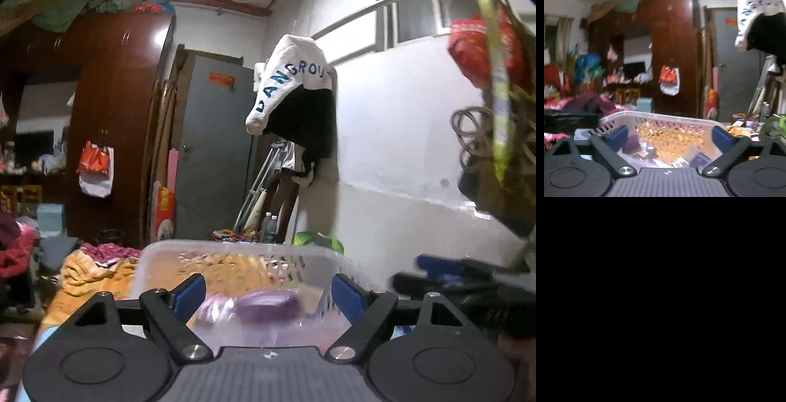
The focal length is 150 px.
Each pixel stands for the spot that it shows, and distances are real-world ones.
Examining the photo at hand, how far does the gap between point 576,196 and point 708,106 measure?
2531 mm

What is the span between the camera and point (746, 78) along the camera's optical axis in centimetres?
222.4

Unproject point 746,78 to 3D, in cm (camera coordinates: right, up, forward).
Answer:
(139.2, 32.6, 222.9)

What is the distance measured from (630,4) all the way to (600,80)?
174.5 cm

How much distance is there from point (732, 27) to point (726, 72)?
80.5cm

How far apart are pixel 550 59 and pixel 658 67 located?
8.902ft

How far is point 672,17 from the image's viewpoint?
223.2 cm

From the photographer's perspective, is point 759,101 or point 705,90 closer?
point 759,101

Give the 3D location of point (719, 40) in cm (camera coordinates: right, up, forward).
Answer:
(93.5, 101.0, 229.3)

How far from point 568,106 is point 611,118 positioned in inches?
39.75

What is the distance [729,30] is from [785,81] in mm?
1630

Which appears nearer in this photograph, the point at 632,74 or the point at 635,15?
the point at 635,15

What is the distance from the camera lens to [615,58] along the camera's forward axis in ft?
10.346

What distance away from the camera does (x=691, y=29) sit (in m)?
2.156

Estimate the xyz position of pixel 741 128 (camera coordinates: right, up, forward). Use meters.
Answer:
(0.623, -0.250, 1.065)

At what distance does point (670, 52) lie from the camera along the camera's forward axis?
2.386m

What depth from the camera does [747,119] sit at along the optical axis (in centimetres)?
135.5

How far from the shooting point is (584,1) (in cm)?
308.7

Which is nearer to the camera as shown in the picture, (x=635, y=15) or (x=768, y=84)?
(x=768, y=84)

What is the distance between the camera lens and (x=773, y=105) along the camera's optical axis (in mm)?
1139

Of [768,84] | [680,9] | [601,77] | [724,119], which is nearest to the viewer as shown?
[768,84]

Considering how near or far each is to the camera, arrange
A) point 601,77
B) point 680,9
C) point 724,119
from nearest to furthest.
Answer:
point 680,9
point 724,119
point 601,77

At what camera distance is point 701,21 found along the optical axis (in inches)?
98.67
